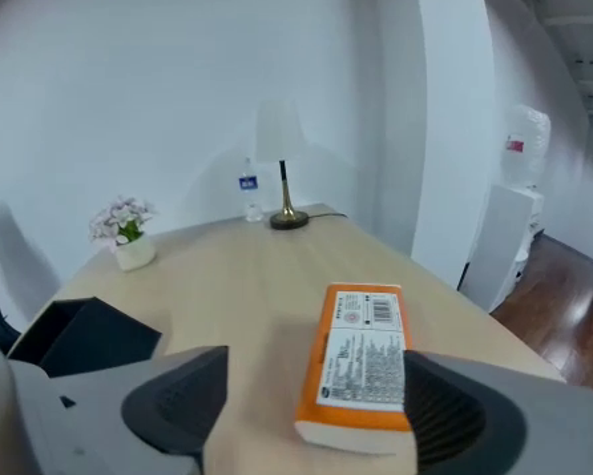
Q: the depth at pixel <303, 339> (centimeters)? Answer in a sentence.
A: The depth of pixel <303, 339> is 24.6 cm.
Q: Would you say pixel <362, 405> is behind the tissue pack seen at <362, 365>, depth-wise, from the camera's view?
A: no
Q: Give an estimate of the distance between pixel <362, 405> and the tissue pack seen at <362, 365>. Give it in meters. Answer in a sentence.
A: The straight-line distance between pixel <362, 405> and the tissue pack seen at <362, 365> is 0.033 m.
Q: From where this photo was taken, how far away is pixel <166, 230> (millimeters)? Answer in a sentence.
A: The distance between the lens and pixel <166, 230> is 741 mm.
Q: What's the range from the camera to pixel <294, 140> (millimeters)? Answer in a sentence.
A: Pixel <294, 140> is at a depth of 529 mm.
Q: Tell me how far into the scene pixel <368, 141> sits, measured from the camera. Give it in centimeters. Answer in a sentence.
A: The estimated depth of pixel <368, 141> from the camera is 80.3 cm.
